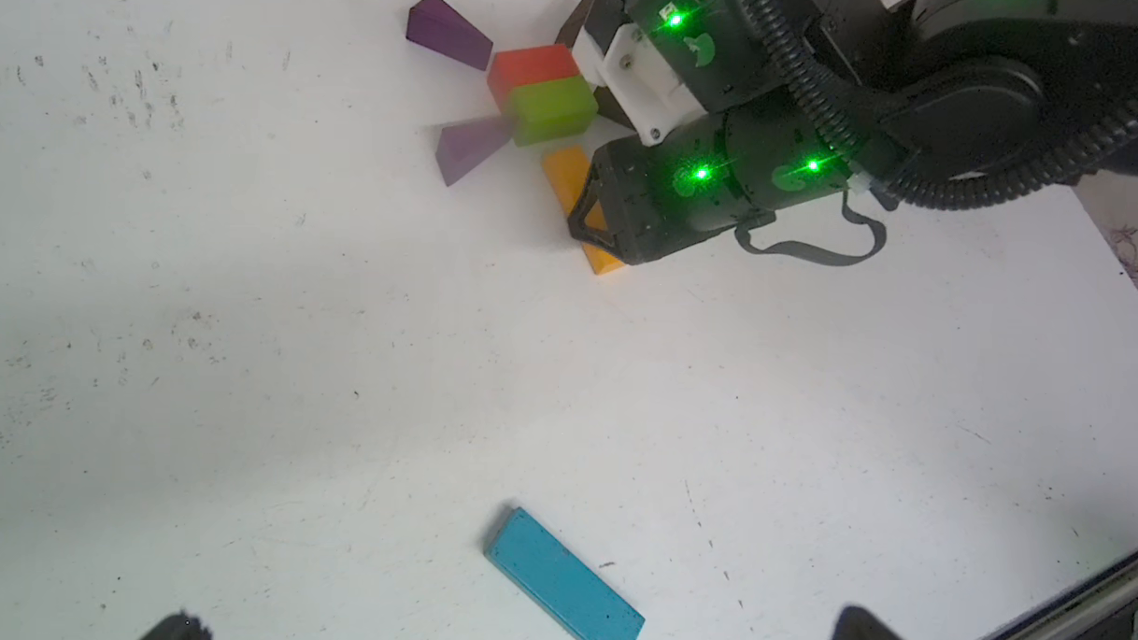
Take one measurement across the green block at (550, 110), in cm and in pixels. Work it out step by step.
True size ≈ 6.3 cm
Opposite edges: (513, 118), (595, 101)
Apparent size = √((595 − 513)² + (118 − 101)²) = 84 px
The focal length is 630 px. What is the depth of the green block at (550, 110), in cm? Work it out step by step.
Depth = focal length × true size ÷ apparent size = 630 × 6.3 ÷ 84 = 47.2 cm
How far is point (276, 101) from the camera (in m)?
0.422
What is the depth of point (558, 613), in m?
0.332
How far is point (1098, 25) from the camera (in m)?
0.182
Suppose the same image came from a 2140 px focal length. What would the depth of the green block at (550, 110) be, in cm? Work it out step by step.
Depth = focal length × true size ÷ apparent size = 2140 × 6.3 ÷ 84 = 160.5 cm
